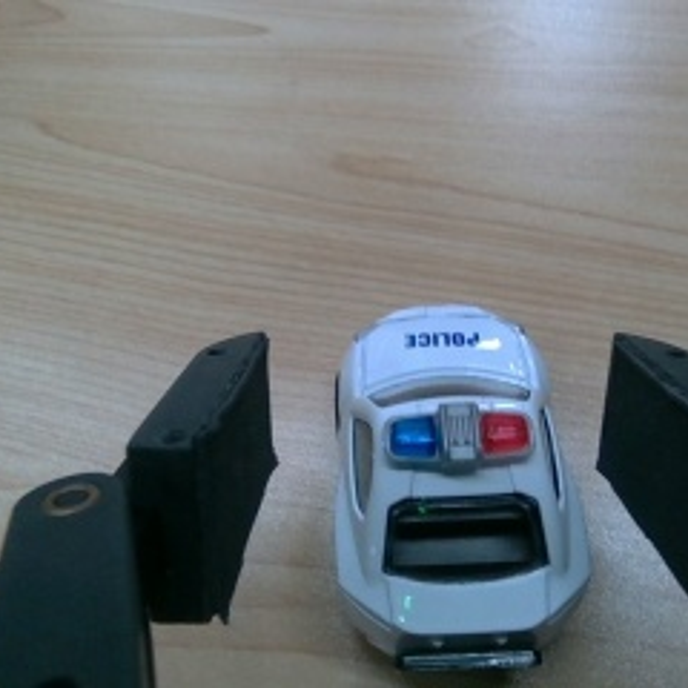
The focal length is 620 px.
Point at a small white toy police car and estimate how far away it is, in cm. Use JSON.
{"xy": [457, 508], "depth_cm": 9.3}
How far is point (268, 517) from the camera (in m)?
0.12
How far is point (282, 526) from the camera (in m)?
0.12
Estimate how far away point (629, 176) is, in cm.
16.3
